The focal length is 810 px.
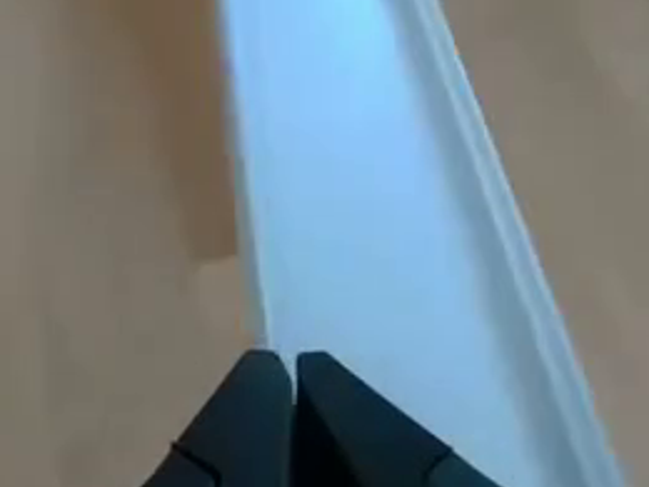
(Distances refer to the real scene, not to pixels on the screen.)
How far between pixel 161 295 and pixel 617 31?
0.158 meters

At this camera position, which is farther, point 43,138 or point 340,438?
point 43,138

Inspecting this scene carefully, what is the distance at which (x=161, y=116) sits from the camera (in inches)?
9.01

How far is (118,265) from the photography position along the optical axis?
204mm

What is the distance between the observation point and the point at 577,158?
0.232m

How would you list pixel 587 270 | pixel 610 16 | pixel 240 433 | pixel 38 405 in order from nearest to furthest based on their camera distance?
pixel 240 433
pixel 38 405
pixel 587 270
pixel 610 16

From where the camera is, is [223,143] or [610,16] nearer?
[223,143]

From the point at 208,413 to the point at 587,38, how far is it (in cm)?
20.8

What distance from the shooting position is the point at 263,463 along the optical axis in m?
0.073

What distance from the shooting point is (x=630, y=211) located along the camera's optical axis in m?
0.224

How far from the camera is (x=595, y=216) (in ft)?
0.731

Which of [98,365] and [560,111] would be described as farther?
[560,111]

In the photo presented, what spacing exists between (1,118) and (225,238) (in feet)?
0.254

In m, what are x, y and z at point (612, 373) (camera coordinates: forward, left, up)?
(0.200, -0.066, -0.030)

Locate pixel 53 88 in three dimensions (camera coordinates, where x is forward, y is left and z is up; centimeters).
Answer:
(23.2, 8.1, 4.6)

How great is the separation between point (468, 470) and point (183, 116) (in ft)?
0.572

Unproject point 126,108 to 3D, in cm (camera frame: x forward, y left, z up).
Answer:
(23.0, 5.8, 3.9)

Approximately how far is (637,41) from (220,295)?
148 millimetres

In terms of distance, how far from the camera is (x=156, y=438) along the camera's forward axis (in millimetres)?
182

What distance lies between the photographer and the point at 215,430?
0.257 feet

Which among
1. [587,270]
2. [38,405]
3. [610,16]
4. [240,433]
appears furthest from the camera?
[610,16]

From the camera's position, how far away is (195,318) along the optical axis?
7.80 inches

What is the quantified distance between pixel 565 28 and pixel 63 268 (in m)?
0.164
